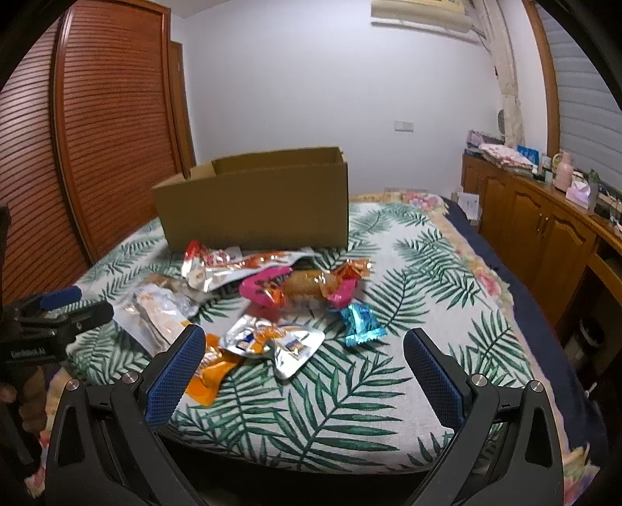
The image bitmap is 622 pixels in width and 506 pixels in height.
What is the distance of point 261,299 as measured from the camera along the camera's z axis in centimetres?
22.7

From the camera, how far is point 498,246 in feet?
4.206

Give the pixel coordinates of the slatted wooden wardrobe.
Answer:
(109, 129)

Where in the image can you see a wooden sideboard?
[544,222]

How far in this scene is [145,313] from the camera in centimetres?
19.5

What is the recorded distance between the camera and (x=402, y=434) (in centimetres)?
12.1

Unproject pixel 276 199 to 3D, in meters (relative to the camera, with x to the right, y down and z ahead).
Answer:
(-0.038, -0.078, 0.311)

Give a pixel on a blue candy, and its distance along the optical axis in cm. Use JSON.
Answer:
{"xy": [361, 321], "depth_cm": 19.6}

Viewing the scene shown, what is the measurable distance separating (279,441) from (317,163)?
49.7 cm

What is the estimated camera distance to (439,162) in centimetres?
179.7

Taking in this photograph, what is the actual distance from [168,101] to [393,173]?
72.14 inches

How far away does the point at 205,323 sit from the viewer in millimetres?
235

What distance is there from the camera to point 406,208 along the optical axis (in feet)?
1.528

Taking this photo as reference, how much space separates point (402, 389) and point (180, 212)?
36.6 cm

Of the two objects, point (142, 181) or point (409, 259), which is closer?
point (409, 259)

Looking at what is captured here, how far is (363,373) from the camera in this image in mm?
173

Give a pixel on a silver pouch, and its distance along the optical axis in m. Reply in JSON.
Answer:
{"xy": [272, 343], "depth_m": 0.189}

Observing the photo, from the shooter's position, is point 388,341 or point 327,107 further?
point 327,107

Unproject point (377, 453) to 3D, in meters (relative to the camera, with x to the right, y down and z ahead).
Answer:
(0.048, 0.128, 0.113)

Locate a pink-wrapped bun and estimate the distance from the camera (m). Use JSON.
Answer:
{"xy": [303, 288], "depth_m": 0.233}

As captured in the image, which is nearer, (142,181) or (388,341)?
(388,341)

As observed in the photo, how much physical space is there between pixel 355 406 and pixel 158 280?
27.3 centimetres

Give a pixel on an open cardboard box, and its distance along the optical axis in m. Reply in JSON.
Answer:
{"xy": [256, 202], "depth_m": 0.316}
